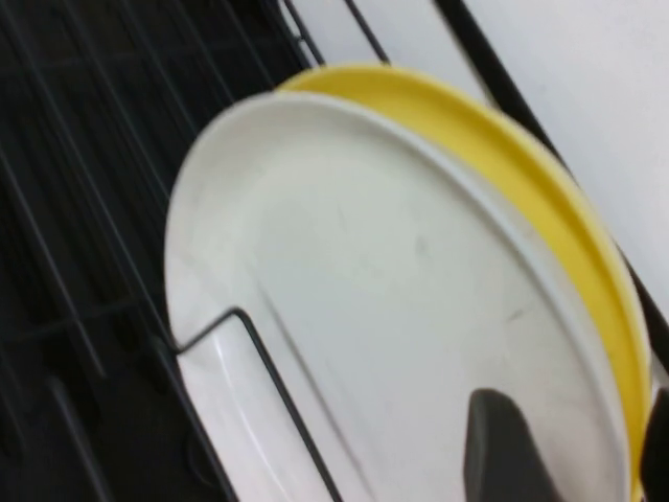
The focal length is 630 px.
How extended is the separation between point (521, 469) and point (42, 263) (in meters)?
0.260

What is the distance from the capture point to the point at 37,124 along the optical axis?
0.317 m

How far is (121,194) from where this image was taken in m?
0.317

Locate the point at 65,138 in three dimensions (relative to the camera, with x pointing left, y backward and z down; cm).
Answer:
(12.9, -31.5, -5.9)

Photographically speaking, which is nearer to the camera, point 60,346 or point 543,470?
point 543,470

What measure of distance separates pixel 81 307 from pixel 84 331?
0.011 meters

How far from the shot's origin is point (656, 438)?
0.114 meters

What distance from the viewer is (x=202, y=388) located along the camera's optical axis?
259 millimetres

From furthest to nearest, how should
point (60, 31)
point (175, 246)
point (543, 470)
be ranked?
point (60, 31)
point (175, 246)
point (543, 470)

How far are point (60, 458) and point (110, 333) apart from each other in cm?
5.8

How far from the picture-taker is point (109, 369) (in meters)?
0.289

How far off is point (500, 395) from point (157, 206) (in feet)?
0.806

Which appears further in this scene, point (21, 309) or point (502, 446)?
point (21, 309)

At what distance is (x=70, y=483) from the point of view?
26.4cm

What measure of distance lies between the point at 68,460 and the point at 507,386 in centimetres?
19.4

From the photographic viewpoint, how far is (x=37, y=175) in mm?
308

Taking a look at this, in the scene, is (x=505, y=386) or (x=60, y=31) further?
(x=60, y=31)

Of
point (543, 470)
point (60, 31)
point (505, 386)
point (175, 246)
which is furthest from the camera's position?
point (60, 31)

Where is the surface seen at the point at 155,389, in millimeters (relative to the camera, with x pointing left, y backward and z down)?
(80, -296, 61)

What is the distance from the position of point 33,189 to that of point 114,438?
0.124 meters

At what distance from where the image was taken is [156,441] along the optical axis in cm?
28.8

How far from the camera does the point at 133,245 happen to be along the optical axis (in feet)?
1.014

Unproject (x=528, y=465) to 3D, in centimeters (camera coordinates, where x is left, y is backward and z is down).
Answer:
(-2.7, -8.6, 2.8)
